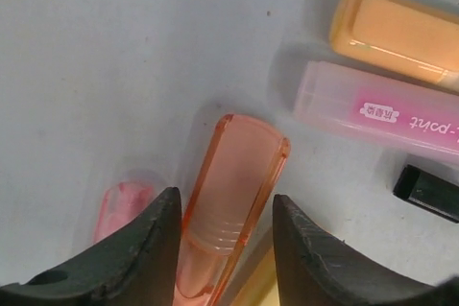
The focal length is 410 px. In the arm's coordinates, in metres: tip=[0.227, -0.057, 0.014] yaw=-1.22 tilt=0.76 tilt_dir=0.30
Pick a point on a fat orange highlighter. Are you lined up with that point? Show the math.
Fat orange highlighter: pixel (453, 53)
Where the gripper would land, going straight down: (226, 205)
Offset right in the image ≈ 0.076 m
Offset up in the image ≈ 0.052 m
Image right, in the arm's axes = (cos(yaw), sin(yaw)) = (cos(-1.22), sin(-1.22)) = (0.344, -0.939)
Image up, in the arm's axes = (-sin(yaw), cos(yaw)) = (0.939, 0.344)
Move = offset right × image right + offset up × image up = 0.076 × (0.344, -0.939) + 0.052 × (0.939, 0.344) = (0.075, -0.053) m
Goal = tip + move = (0.227, -0.057) + (0.075, -0.053) = (0.302, -0.110) m
Distance to move = √(0.075² + (-0.053)²) = 0.092 m
Lined up (within 0.02 m)? 0.092 ≥ 0.02, so no
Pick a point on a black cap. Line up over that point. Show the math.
Black cap: pixel (424, 190)
Where the gripper would land, going straight down: (226, 205)
Offset right in the image ≈ 0.072 m
Offset up in the image ≈ 0.005 m
Image right, in the arm's axes = (cos(yaw), sin(yaw)) = (cos(-1.22), sin(-1.22)) = (0.344, -0.939)
Image up, in the arm's axes = (-sin(yaw), cos(yaw)) = (0.939, 0.344)
Move = offset right × image right + offset up × image up = 0.072 × (0.344, -0.939) + 0.005 × (0.939, 0.344) = (0.029, -0.066) m
Goal = tip + move = (0.227, -0.057) + (0.029, -0.066) = (0.256, -0.123) m
Distance to move = √(0.029² + (-0.066)²) = 0.072 m
Lined up before the move (within 0.02 m)? 0.072 ≥ 0.02, so no
